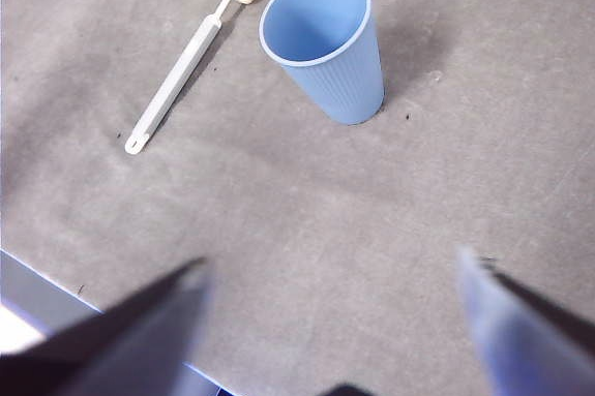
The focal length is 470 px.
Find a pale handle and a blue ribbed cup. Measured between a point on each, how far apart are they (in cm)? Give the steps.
Pale handle: at (210, 25), depth ≈ 49.6 cm
Blue ribbed cup: at (318, 33), depth ≈ 38.6 cm
Offset across the image ≈ 12.6 cm
Depth offset = 49.6 - 38.6 = 11.0 cm
Distance = √(offset across the image² + depth offset²) = √(12.6² + 11.0²) = 16.7 cm
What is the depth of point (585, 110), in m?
0.353
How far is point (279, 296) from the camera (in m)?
0.366
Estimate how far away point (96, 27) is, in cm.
56.7
